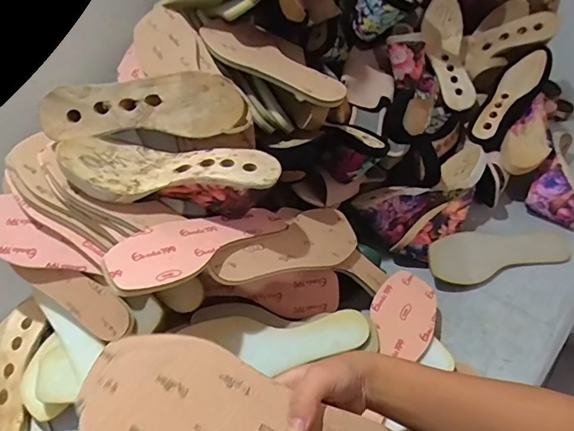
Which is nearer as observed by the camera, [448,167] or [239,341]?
[239,341]

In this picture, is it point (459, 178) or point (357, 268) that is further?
point (459, 178)

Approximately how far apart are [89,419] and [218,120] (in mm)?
354

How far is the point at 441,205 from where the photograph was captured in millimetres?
741

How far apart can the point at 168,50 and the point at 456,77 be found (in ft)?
1.848

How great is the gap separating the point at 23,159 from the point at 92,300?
0.198 metres

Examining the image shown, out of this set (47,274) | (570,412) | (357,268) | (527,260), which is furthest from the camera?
(527,260)

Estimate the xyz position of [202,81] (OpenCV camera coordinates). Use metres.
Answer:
(-0.103, -0.164, 0.554)

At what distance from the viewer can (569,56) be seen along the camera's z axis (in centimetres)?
83.9

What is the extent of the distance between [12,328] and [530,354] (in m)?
0.711

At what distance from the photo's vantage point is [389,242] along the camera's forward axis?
0.742 meters

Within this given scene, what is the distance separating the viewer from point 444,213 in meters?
0.741

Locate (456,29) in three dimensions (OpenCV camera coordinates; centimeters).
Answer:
(34.5, -37.8, 92.0)

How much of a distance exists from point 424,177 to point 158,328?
18.43 inches

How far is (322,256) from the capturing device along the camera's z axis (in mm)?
601

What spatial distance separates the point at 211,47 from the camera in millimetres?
634

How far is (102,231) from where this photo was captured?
54.0cm

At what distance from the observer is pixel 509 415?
0.350 m

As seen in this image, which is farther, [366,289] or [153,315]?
[366,289]

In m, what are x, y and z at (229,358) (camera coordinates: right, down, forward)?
(-0.046, 0.113, 0.359)

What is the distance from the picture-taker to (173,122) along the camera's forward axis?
575mm

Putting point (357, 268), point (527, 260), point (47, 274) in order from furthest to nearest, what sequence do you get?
1. point (527, 260)
2. point (357, 268)
3. point (47, 274)

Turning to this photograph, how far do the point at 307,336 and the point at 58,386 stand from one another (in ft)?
1.037
